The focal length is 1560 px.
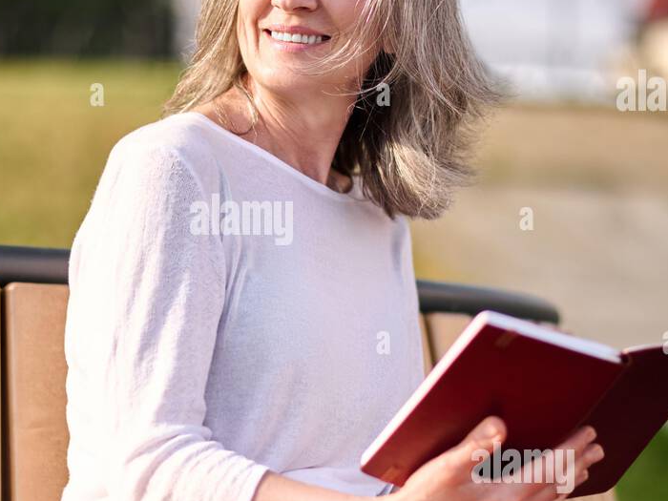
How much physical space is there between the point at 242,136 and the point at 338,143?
0.97ft

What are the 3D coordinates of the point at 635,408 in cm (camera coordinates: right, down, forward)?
(47, 25, 250)

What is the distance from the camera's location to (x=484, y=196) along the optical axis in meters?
16.3

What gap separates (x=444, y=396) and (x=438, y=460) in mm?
127

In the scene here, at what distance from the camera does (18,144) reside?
1592cm

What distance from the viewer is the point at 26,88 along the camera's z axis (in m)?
20.7

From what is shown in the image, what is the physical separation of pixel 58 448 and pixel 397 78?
0.95m

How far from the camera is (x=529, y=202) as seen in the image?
16.4m

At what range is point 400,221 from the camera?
9.96 ft

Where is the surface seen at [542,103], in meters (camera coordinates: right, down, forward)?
(3.05, -2.16, 23.21)

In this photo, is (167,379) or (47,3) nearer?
(167,379)

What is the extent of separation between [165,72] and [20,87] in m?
9.41

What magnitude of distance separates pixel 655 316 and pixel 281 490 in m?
10.9

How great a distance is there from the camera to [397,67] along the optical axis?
2.80m

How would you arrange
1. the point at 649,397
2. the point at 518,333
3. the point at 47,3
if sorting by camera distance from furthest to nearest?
the point at 47,3 → the point at 649,397 → the point at 518,333

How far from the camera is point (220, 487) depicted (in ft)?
7.53

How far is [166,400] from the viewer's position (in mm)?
2325

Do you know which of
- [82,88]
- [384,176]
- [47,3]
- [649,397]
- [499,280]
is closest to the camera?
[649,397]

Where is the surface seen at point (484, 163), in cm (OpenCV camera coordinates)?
(31, -18, 327)

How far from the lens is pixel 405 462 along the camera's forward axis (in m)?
2.29

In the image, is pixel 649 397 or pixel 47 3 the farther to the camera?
pixel 47 3

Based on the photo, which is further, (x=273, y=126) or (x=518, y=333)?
(x=273, y=126)

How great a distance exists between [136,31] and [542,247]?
35.9 metres
